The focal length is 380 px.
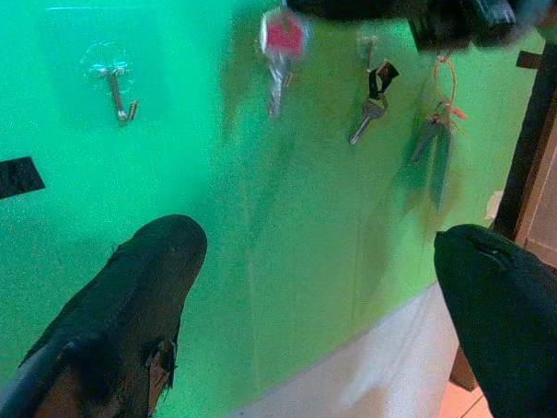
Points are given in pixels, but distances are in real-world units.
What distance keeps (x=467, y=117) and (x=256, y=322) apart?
11.96 inches

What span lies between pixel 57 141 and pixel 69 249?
5.9 cm

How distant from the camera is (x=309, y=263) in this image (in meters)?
0.33

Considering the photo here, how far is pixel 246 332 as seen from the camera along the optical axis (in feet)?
1.03

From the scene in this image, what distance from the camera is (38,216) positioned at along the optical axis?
0.618ft

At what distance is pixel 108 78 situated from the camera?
18.2 centimetres

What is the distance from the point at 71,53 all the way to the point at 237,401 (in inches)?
12.13

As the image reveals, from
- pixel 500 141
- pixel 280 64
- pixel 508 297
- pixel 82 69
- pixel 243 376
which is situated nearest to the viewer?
pixel 508 297

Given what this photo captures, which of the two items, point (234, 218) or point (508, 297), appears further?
point (234, 218)

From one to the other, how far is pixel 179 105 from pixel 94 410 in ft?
0.58

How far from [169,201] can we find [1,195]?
8.2 cm

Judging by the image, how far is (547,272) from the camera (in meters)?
0.07

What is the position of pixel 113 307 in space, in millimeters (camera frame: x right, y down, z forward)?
(-27, 16, 62)

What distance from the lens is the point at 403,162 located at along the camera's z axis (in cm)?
35.6

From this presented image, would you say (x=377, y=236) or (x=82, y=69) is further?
(x=377, y=236)

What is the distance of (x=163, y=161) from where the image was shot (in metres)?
0.22

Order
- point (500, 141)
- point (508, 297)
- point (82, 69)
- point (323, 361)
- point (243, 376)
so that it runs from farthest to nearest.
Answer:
point (500, 141), point (323, 361), point (243, 376), point (82, 69), point (508, 297)

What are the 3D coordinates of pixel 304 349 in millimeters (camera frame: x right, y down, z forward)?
(26, 142, 379)

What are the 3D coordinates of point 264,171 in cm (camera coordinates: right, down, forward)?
(-0.9, -2.6, 26.3)

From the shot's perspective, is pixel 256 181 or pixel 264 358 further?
pixel 264 358

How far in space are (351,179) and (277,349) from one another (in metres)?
0.17

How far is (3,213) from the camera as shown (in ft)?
0.59

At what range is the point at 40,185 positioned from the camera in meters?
0.18
